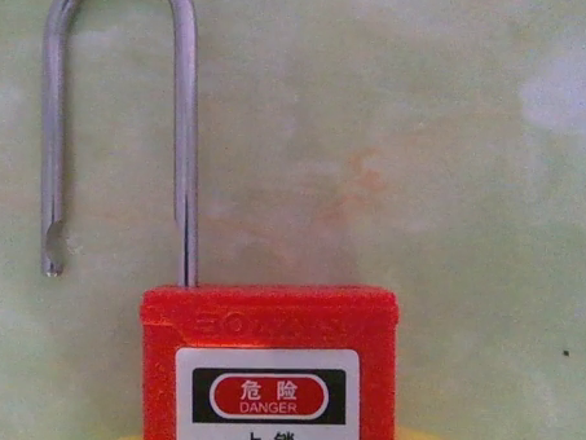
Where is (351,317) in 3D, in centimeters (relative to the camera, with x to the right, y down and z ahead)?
(0.9, 1.5, 7.5)

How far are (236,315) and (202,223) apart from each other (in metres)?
0.025

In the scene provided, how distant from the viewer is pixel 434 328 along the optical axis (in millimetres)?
95

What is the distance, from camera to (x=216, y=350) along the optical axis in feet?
0.239

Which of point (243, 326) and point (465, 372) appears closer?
point (243, 326)

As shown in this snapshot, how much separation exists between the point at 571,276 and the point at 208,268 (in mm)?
68

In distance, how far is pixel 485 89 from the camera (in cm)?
9.8

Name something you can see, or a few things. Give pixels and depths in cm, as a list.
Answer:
- red padlock [269,334]: 7.4 cm

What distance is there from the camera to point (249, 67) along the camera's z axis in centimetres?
9.5

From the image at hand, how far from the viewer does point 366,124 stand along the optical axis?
0.315 ft

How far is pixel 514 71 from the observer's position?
98 mm

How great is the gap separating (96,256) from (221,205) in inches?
1.00

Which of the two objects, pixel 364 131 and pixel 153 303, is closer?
pixel 153 303

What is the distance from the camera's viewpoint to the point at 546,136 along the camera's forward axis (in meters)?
0.098

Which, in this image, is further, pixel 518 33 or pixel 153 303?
pixel 518 33

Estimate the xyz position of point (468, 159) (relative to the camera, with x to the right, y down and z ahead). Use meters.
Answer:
(0.032, -0.011, 0.097)

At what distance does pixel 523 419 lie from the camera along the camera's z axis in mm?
95
